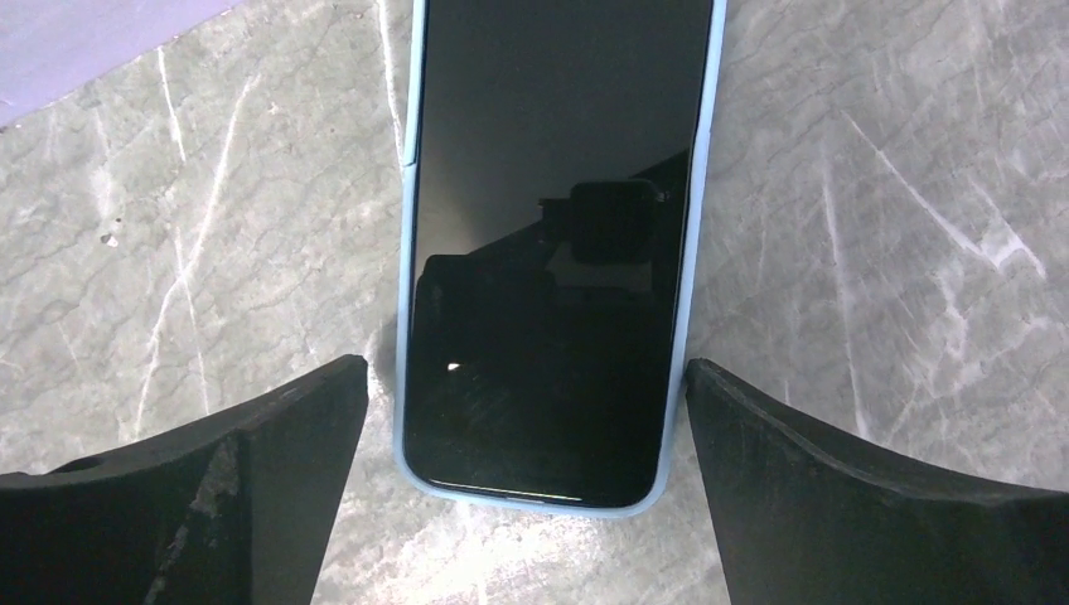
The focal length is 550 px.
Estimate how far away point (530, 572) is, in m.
0.165
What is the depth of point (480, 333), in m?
0.146
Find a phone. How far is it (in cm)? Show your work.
Pixel: (562, 87)
Opposite edges: (402, 239), (694, 260)
Size in pixels = √((694 - 402)² + (260 - 239)²) = 293 px
Physical size ≈ 7.6 cm
Depth = focal length × physical size / size in pixels = 550 × 7.6 / 293 = 14.3 cm
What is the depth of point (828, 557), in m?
0.072
